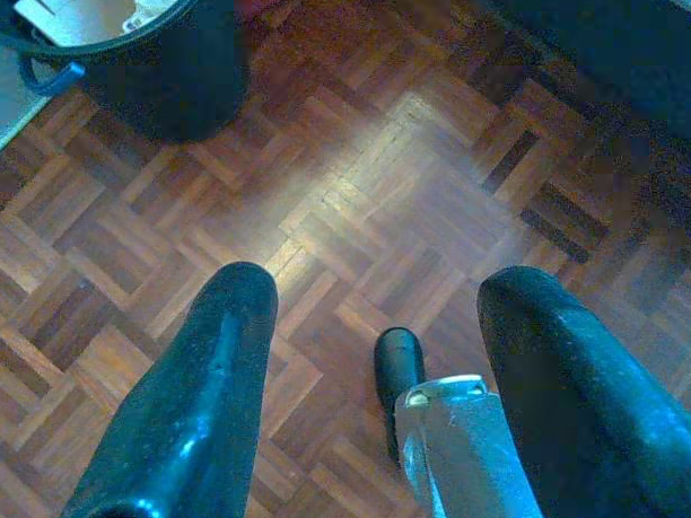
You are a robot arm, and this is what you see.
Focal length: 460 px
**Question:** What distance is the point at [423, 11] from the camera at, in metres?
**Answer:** 0.746

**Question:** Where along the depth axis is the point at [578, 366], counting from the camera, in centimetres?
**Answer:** 6.5

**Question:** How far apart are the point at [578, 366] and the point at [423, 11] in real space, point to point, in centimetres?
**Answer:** 80.5

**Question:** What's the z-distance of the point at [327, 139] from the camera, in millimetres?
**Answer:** 711

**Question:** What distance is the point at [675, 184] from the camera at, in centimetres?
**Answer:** 68.9

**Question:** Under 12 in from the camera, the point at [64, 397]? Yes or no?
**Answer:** No

